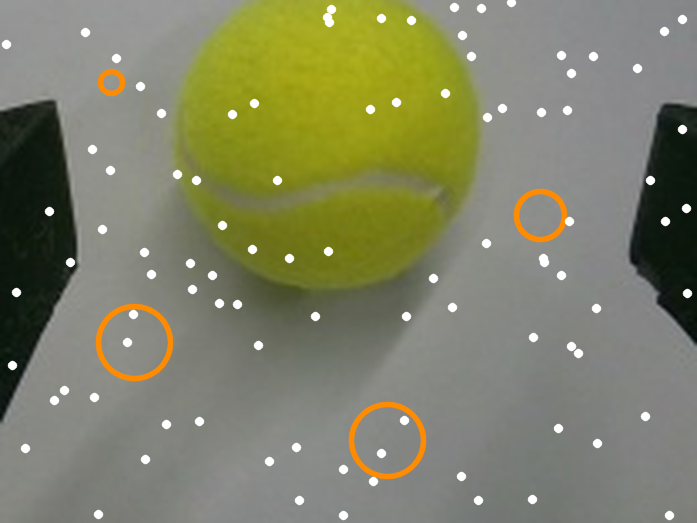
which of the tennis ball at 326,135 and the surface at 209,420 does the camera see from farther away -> The surface at 209,420, I'd say.
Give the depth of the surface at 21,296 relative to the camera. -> Estimated at 8.7 cm.
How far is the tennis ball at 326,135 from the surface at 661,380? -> My estimate is 11.8 cm.
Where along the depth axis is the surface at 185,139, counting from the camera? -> Estimated at 14.2 cm.
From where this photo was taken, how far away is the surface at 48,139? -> The surface at 48,139 sits about 9.4 cm away.
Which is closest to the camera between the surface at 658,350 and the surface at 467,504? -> I'd say the surface at 467,504.
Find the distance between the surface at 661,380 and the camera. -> I'd say 19.2 cm.
